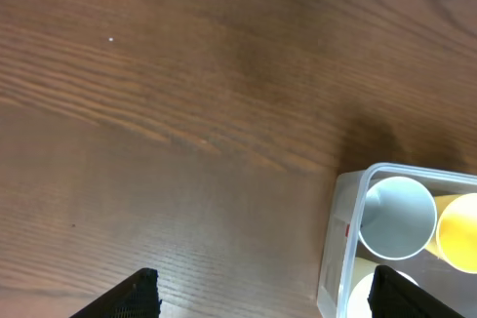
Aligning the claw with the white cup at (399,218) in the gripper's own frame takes 14.9 cm to the right and 12.0 cm down.
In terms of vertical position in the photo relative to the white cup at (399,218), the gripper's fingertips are further down.
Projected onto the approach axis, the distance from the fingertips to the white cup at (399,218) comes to 20.7 cm.
